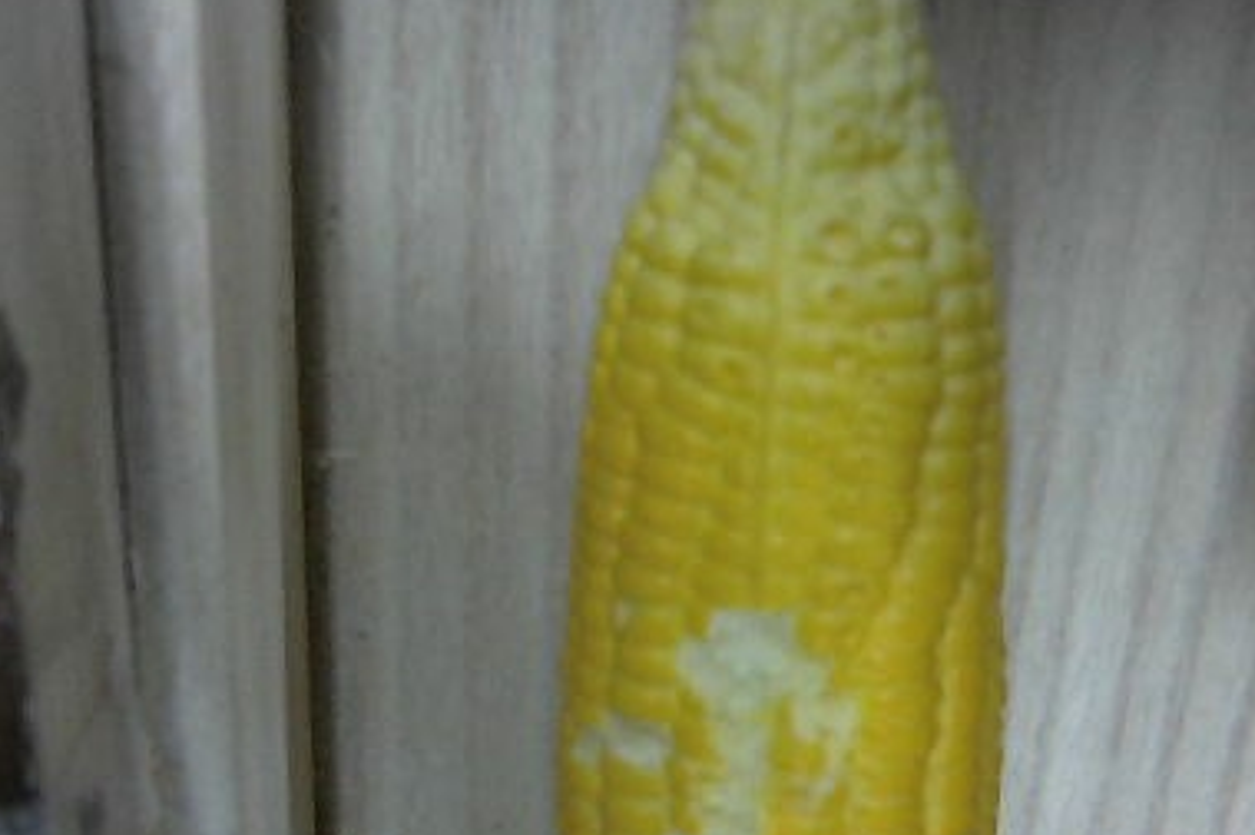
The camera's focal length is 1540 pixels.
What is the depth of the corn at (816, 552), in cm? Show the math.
Physical size ≈ 4.4 cm
Edges: (575, 547), (1002, 556)
Size in pixels = √((1002 - 575)² + (556 - 547)²) = 427 px
Distance from the camera = focal length · physical size / size in pixels = 1540 · 4.4 / 427 = 15.9 cm
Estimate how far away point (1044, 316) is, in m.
0.205
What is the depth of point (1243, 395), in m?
0.208
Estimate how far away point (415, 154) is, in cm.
20.7
